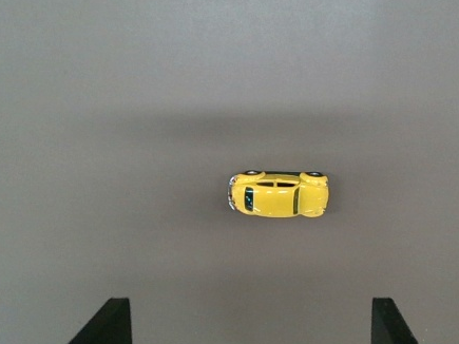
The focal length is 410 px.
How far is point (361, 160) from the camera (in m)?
0.454
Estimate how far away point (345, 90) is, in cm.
43.5
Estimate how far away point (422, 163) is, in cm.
45.6
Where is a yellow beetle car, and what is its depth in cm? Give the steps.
Location: (257, 193)
Opposite edges: (228, 192), (327, 195)
Size in pixels = √((327 - 228)² + (195 - 192)²) = 99 px
Physical size ≈ 10.6 cm
Depth = focal length · physical size / size in pixels = 410 · 10.6 / 99 = 43.9 cm
